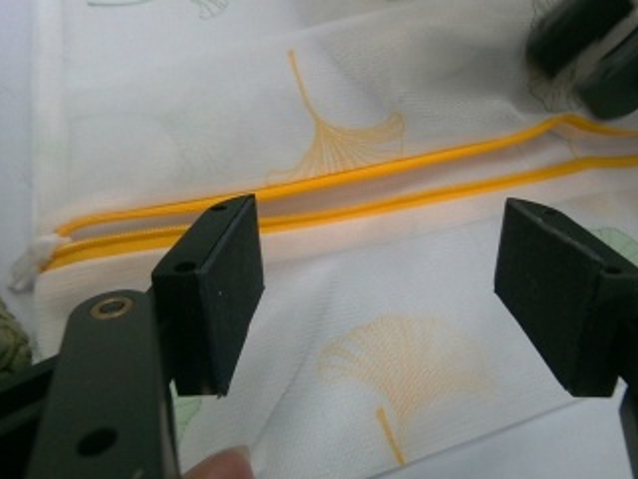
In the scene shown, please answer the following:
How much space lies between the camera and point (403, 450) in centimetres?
12.5

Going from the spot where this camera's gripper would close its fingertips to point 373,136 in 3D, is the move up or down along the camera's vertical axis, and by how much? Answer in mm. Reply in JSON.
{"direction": "up", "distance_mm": 45}

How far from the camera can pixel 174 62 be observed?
190 mm

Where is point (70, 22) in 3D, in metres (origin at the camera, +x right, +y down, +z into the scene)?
(-0.107, -0.094, 0.195)

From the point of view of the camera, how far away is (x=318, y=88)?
0.193 meters

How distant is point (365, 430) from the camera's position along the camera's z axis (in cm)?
12.7

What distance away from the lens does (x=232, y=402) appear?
0.417 feet

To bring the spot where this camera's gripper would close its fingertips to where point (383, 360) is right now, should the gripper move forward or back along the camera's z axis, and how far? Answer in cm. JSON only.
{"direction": "forward", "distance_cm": 2.7}

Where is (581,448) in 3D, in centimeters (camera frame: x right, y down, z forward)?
(8.4, 6.7, 13.1)

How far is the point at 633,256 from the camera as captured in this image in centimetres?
16.7

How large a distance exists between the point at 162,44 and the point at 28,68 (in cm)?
5.2

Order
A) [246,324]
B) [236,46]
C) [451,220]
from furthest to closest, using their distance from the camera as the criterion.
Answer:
[236,46]
[451,220]
[246,324]

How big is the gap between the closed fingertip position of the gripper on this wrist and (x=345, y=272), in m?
0.042

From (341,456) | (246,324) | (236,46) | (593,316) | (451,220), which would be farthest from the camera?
(236,46)

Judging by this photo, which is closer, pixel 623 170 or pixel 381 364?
pixel 381 364

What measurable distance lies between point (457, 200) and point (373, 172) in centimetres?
3.5

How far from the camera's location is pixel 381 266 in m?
0.154

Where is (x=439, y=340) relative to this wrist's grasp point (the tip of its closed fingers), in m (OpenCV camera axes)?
(0.022, 0.032, 0.032)

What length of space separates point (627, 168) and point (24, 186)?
24.9 cm

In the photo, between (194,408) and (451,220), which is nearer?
(194,408)

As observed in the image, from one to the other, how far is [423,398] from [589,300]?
0.241 ft

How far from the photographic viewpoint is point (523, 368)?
0.141m

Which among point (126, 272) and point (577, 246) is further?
point (126, 272)

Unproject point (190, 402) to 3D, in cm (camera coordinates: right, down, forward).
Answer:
(-3.6, 4.6, 12.6)

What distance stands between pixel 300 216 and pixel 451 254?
58 mm

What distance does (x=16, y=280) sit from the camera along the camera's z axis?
0.140 meters

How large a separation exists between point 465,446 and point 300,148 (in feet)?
0.398
